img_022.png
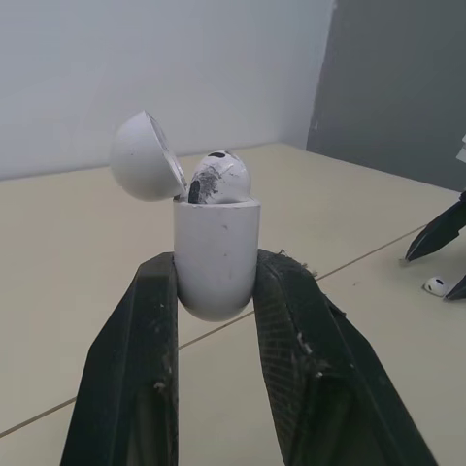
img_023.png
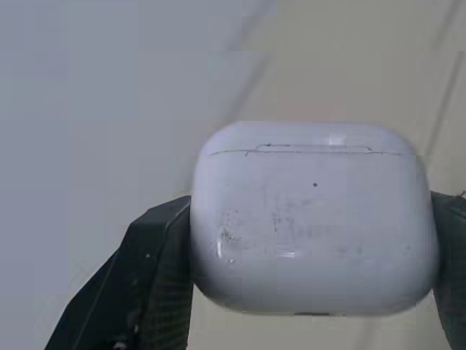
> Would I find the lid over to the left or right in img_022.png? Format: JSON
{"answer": "left"}
